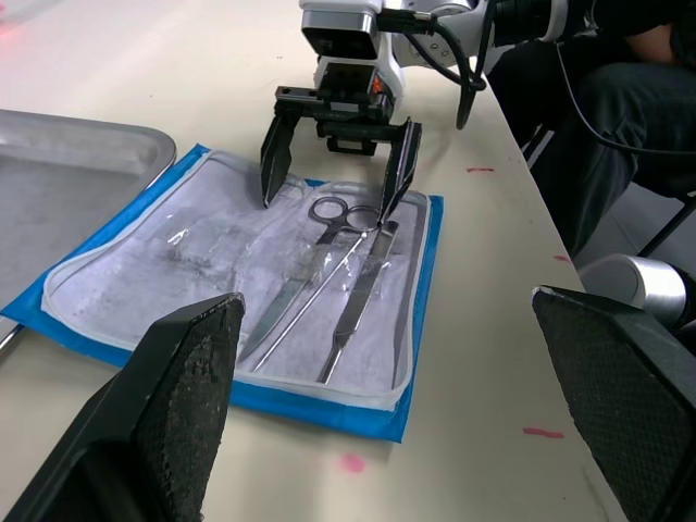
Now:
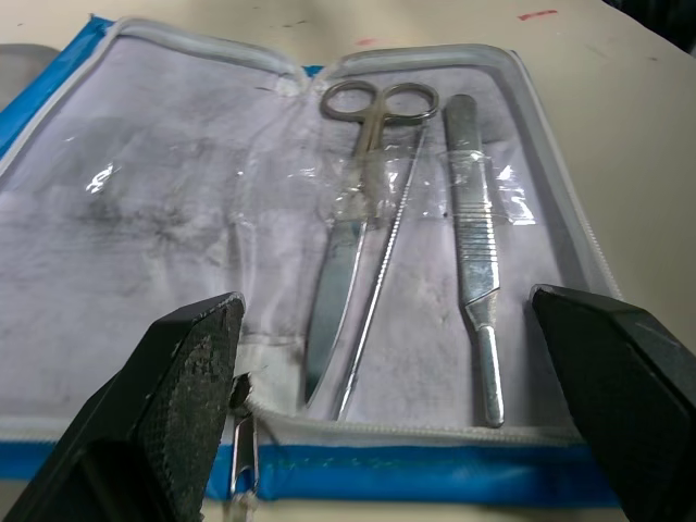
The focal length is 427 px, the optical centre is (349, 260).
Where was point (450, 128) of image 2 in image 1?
[377, 241]
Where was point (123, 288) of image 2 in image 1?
[173, 294]
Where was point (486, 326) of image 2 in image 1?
[339, 347]
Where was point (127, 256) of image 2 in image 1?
[179, 279]
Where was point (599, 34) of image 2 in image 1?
[511, 192]
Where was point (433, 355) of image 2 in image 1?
[308, 354]
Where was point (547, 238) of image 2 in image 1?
[397, 312]
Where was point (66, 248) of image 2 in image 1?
[151, 269]
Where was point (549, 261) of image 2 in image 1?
[392, 323]
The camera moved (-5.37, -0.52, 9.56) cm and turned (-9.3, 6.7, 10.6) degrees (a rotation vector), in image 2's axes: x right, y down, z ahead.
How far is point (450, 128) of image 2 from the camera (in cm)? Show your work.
In image 1: (377, 241)
Lens distortion: small
Without the rotation = (377, 241) rotated by (9.3, -6.7, -10.6) degrees = (317, 170)
Parallax in x = 317 - 450 = -133 px
Pixels from centre = 317 - 349 = -32 px
Depth = (focal length * move right - pixels from centre * move ahead) / parallax = (427 * (-5.37) - (-32) * 9.56) / (-133) = (-2292.99 - (-305.92)) / (-133) = -1987.07 / (-133) = 14.9 cm
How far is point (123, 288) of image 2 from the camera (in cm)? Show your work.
In image 1: (173, 294)
Lens distortion: small
Without the rotation = (173, 294) rotated by (9.3, -6.7, -10.6) degrees = (116, 263)
Parallax in y = 263 - 288 = -25 px
Pixels from centre = 263 - 260 = 3 px
Depth = (focal length * move down - pixels from centre * move ahead) / parallax = (427 * (-0.52) - 3 * 9.56) / (-25) = (-222.04 - 28.68) / (-25) = -250.72 / (-25) = 10.0 cm
